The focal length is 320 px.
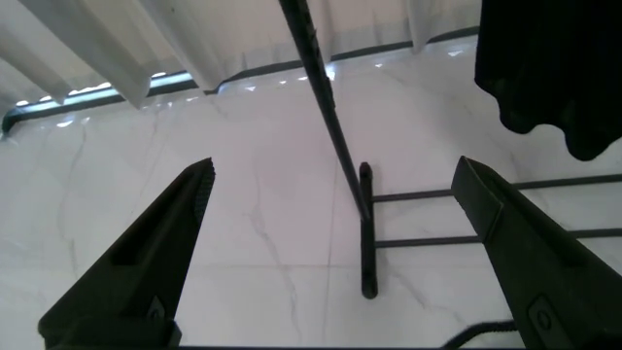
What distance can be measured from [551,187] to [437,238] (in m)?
0.325

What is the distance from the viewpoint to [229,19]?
1.299 m

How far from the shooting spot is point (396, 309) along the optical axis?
765 mm

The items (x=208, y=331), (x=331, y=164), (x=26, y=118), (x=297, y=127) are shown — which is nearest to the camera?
(x=208, y=331)

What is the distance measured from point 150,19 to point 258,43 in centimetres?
42.6

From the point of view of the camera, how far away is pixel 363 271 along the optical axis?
2.634 feet

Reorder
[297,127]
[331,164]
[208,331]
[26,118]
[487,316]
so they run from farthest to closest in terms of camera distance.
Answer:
[26,118] → [297,127] → [331,164] → [208,331] → [487,316]

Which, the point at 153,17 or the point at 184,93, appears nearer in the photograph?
the point at 153,17

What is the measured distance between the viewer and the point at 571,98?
0.506m

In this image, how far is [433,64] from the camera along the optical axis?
3.963 feet

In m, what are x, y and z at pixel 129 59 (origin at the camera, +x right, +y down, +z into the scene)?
(-0.829, -0.533, 1.457)

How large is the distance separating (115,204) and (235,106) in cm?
63.3

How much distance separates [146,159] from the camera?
4.470ft

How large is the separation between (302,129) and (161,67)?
81.7cm

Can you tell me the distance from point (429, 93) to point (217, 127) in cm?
85.4

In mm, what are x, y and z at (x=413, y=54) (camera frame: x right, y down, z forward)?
(417, -480, 1263)

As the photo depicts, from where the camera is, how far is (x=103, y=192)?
1322 mm

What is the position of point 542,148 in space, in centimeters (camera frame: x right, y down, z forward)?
(66.2, -7.6, 89.2)

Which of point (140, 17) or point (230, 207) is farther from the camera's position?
point (140, 17)

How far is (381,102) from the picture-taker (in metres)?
1.172

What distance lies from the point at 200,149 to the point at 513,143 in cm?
111.0

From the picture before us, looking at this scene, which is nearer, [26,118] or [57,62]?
[57,62]

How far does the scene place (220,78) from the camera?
4.878 ft
